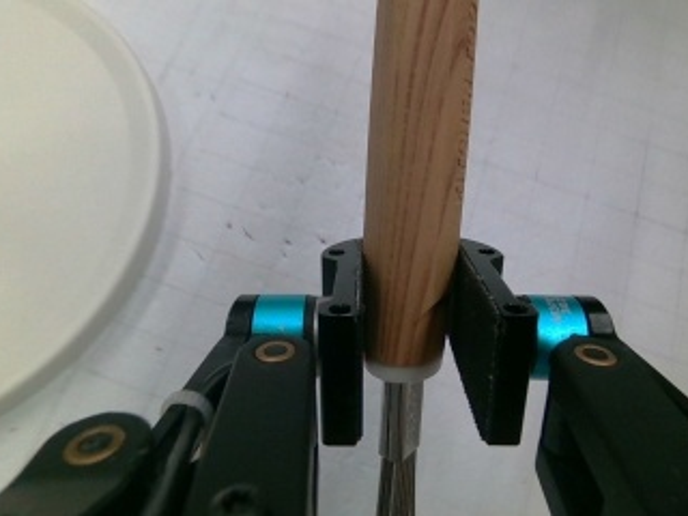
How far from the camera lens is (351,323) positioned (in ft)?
0.256

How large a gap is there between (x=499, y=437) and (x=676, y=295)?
6.43 inches

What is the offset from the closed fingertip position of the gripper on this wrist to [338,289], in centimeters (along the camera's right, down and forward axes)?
(-1.5, -0.2, -2.6)

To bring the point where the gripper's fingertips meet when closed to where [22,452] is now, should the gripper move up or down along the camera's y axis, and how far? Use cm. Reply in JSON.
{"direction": "down", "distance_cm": 6.0}

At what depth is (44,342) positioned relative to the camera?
16.7 centimetres

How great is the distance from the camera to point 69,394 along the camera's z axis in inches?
6.75

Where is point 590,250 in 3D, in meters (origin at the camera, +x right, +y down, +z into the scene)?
(0.107, -0.003, 0.198)

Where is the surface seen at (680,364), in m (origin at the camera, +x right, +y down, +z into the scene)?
(0.139, 0.044, 0.185)

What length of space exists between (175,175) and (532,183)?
156mm

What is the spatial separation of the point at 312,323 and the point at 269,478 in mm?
37

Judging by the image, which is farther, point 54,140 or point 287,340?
point 54,140

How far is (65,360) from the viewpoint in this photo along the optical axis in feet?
0.560

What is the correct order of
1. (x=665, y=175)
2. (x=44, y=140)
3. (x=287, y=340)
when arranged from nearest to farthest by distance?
(x=287, y=340), (x=44, y=140), (x=665, y=175)

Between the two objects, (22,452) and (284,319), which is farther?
(22,452)

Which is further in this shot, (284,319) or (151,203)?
(151,203)

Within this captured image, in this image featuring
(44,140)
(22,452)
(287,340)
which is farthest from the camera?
(44,140)

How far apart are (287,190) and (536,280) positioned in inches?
4.41

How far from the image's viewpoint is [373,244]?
95 mm

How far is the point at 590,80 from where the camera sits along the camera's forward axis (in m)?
0.226

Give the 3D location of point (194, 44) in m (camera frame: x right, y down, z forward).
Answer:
(-0.069, -0.100, 0.220)

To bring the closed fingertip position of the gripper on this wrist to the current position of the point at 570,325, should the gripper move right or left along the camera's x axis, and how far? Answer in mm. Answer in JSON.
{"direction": "right", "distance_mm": 24}

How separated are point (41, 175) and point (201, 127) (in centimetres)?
6.4

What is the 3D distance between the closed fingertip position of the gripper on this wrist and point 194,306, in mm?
101

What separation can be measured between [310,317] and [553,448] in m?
0.045

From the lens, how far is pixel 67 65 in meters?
0.201

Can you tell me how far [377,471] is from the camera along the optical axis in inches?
6.63

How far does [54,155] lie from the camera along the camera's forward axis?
188 mm
